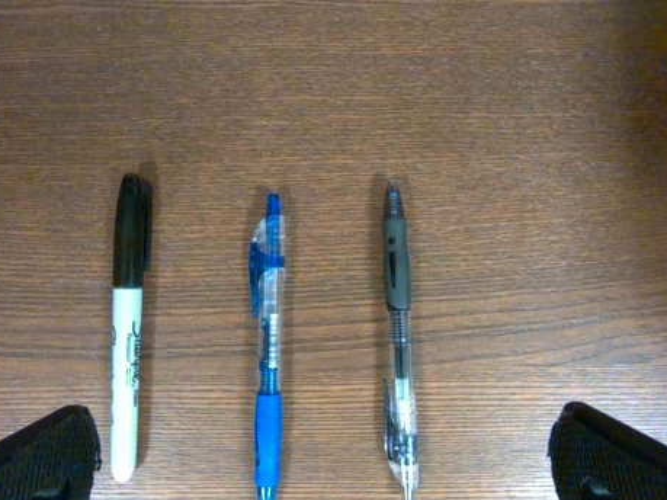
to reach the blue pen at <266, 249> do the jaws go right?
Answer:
Nope
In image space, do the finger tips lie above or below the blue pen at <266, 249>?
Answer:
Below
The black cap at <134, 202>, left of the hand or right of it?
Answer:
Left
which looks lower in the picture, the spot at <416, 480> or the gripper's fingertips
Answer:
The spot at <416, 480>
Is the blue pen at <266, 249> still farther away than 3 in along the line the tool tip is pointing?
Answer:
Yep
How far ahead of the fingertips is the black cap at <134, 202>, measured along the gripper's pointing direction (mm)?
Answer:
126 mm
